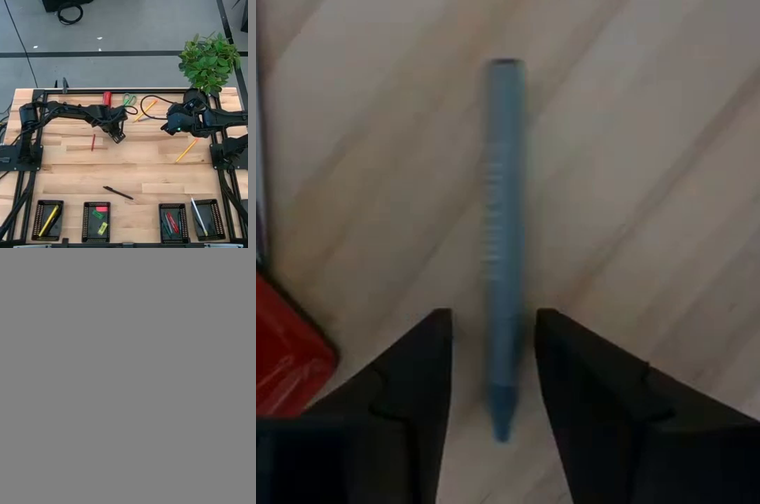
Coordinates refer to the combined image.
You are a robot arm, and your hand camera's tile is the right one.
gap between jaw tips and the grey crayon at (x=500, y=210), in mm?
Approximately 30mm
